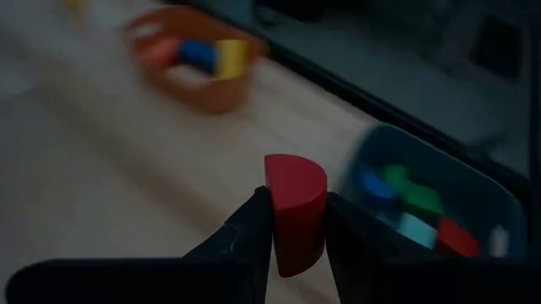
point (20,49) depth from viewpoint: 34.7 centimeters
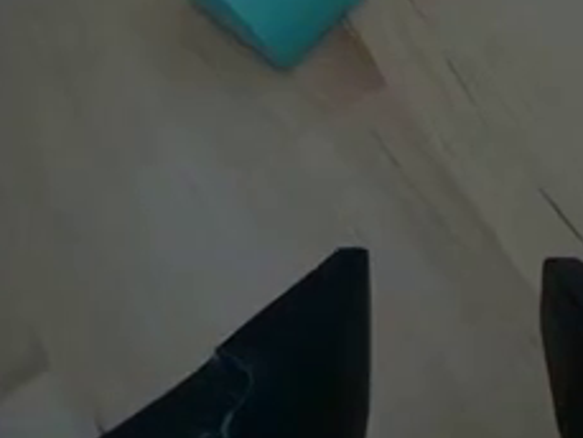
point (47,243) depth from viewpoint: 19.5 centimeters
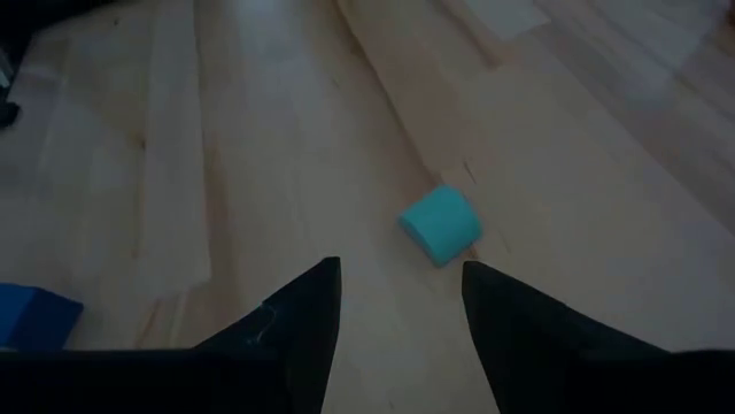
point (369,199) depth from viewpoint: 22.2 centimeters
